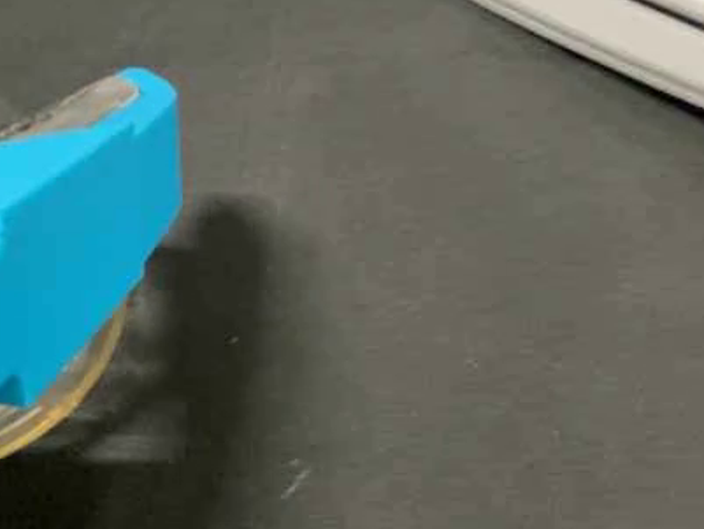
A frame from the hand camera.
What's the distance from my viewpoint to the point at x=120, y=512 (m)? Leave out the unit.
0.163

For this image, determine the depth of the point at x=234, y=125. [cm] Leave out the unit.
23.9

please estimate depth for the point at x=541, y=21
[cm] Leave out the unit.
26.6

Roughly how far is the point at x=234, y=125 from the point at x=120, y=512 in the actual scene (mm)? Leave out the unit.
124

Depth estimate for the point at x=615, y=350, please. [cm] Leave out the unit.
19.3

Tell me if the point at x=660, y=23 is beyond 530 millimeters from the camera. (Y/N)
N

